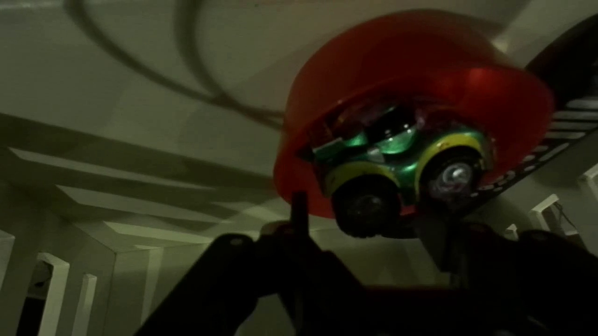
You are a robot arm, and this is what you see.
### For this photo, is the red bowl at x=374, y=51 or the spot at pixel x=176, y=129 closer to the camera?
The red bowl at x=374, y=51 is closer to the camera.

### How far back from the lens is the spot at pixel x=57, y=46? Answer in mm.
Somewhere near 136 mm.

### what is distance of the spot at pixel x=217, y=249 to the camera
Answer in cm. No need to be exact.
About 11 cm.

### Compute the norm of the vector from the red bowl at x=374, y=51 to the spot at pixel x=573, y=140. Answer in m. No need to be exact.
0.15 m

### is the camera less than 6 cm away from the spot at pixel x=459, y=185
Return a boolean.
False

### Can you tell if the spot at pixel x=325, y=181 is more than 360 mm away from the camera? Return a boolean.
False

